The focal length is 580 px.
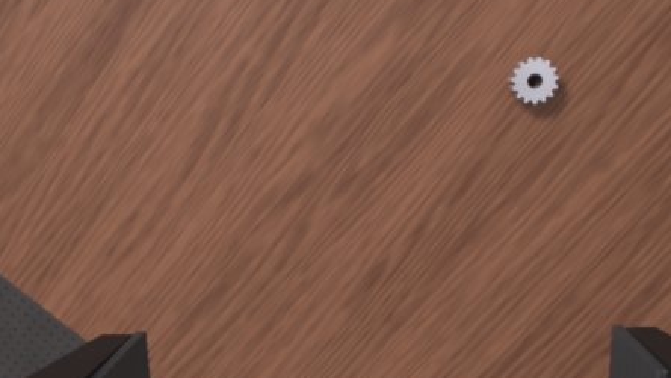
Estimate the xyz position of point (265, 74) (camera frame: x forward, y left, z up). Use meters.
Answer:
(0.326, 0.038, 0.063)

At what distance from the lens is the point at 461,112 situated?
0.315m

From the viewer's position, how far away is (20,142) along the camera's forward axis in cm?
35.4

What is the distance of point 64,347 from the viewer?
1.134 metres

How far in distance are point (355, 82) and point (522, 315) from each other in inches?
6.46

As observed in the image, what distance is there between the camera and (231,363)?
363 mm

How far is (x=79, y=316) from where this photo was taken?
1.217 feet

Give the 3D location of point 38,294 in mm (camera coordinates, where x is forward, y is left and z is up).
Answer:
(372, 180, -64)

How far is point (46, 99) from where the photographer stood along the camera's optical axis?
0.347 metres

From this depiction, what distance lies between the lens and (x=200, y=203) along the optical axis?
34.6 centimetres

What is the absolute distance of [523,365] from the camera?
0.337 metres

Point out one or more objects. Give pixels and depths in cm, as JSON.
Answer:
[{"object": "gear", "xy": [541, 83], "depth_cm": 29.3}]

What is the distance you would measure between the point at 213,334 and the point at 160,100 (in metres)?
0.142

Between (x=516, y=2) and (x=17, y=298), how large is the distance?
1.111m
